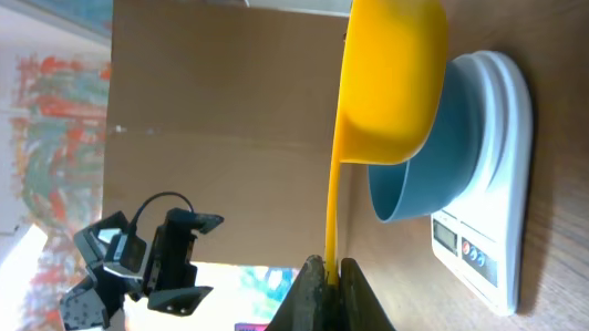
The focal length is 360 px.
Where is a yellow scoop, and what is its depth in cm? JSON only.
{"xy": [398, 28], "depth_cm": 10.5}
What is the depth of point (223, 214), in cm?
111.2
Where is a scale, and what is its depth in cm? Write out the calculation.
Location: (476, 226)
Endpoints: (472, 290), (492, 53)
Span in pixels = sqrt((492 - 472)^2 + (290 - 53)^2) = 238 px
Actual span ≈ 21.6 cm
Depth = focal length * actual span / span in pixels = 360 * 21.6 / 238 = 32.7 cm
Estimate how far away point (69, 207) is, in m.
2.24
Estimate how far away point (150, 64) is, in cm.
105.2
